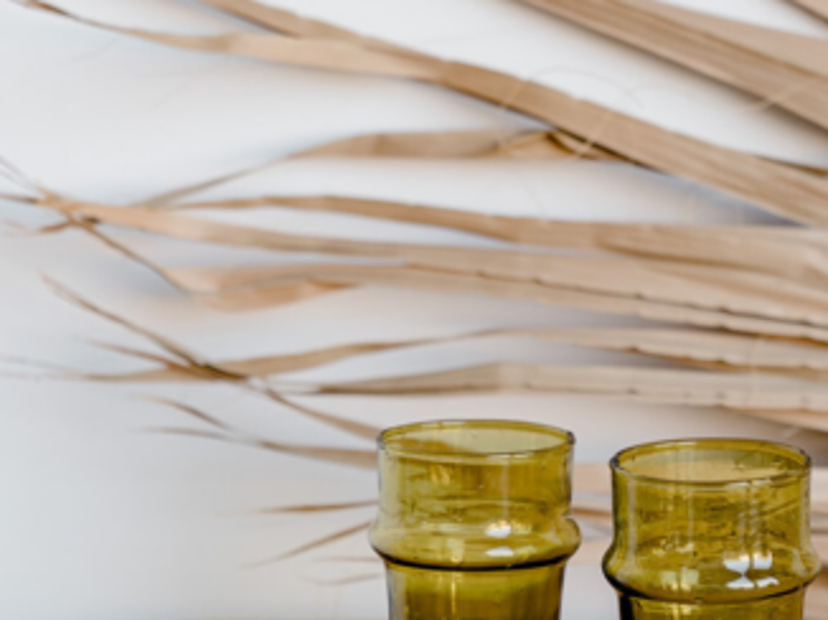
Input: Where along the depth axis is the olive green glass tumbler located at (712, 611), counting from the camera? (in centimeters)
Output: 76.6 centimeters, roughly.
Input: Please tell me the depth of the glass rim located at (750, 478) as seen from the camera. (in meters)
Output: Roughly 0.779 meters.
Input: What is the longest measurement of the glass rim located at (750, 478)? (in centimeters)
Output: About 6.6 centimeters, I think.
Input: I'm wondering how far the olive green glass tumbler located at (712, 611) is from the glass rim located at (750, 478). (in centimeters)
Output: 4.6 centimeters
